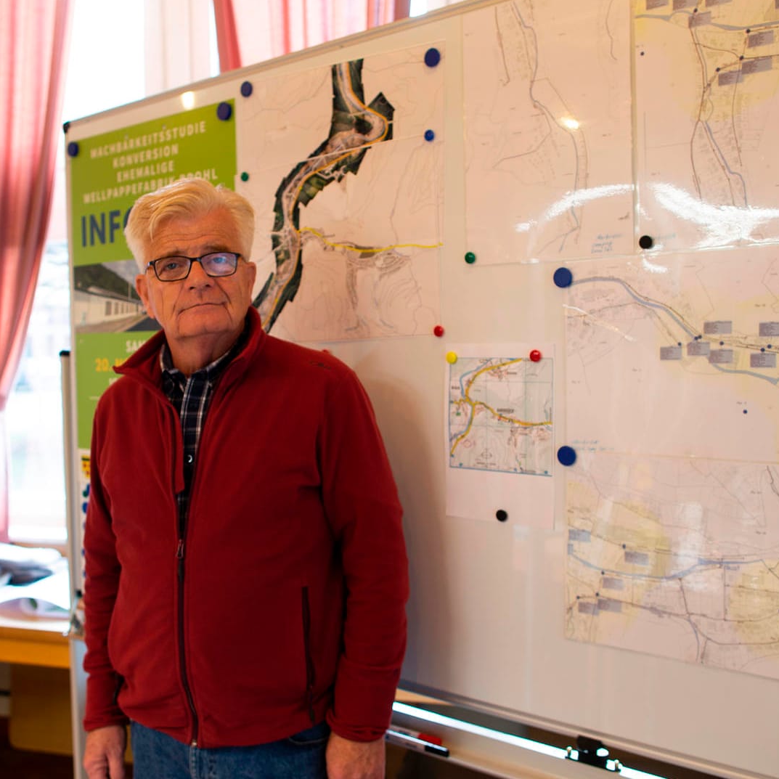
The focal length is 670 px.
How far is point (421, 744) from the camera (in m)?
1.229
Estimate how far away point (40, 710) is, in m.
2.525
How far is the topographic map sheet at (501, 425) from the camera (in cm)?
112.7
